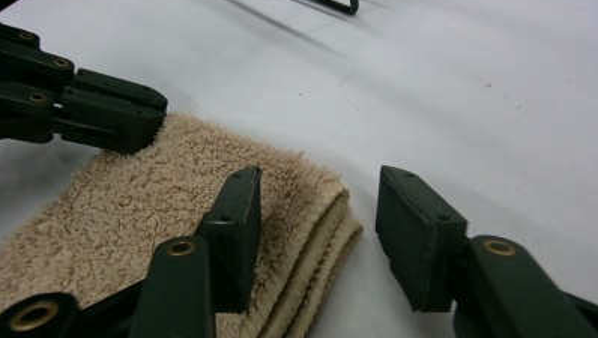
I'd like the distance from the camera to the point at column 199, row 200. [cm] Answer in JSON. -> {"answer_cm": 11.1}
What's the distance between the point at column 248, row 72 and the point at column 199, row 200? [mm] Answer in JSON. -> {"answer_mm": 91}
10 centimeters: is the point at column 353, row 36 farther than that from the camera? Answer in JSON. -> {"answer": true}
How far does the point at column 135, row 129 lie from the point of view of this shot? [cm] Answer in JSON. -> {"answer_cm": 14.2}
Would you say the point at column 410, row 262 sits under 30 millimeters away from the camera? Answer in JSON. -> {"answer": false}
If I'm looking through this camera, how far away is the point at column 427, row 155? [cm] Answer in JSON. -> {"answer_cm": 12.8}
